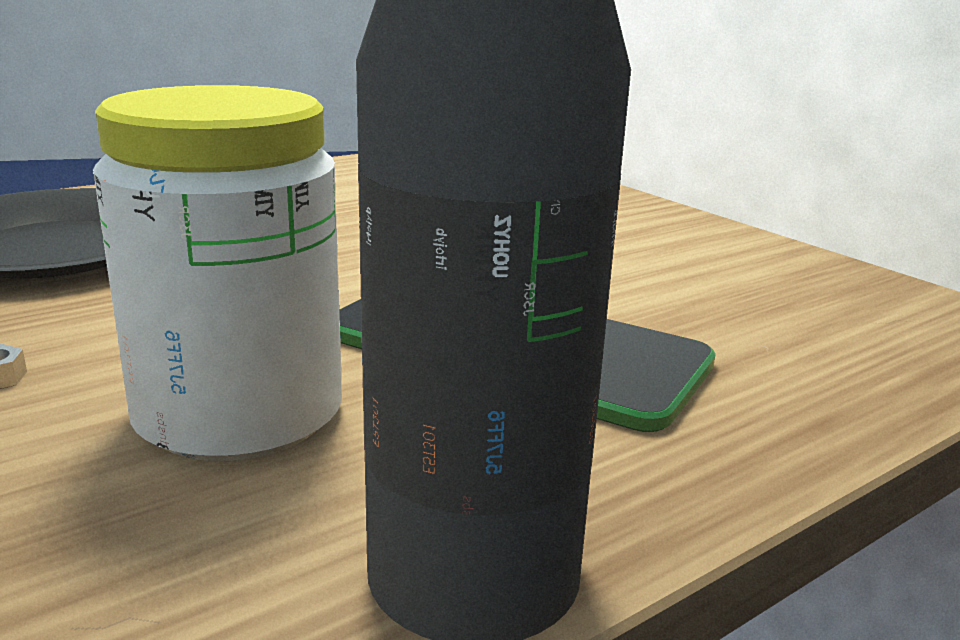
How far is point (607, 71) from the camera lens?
173 mm

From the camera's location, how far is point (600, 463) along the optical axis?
29.7cm

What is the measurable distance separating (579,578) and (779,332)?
21.5 centimetres

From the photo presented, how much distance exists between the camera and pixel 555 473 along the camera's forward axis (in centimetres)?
20.4

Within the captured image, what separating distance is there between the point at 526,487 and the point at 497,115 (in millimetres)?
86

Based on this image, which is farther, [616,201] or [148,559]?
[148,559]

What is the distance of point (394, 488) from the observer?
0.683 ft

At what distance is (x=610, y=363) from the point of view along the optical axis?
351mm

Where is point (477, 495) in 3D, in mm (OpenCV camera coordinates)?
(-1, 40, 200)

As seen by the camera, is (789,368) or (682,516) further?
(789,368)

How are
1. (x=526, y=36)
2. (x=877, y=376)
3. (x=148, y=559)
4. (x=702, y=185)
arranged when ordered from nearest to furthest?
(x=526, y=36), (x=148, y=559), (x=877, y=376), (x=702, y=185)

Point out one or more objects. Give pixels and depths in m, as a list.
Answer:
- jar (221, 266): 0.258 m

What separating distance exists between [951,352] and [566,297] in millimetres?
284

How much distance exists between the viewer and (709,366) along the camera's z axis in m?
0.358

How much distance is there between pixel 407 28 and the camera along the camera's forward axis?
0.168m

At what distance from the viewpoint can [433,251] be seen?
17.9 cm

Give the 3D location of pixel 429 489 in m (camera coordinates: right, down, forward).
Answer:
(-0.012, 0.039, 0.202)

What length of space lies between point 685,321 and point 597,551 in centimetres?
18.5
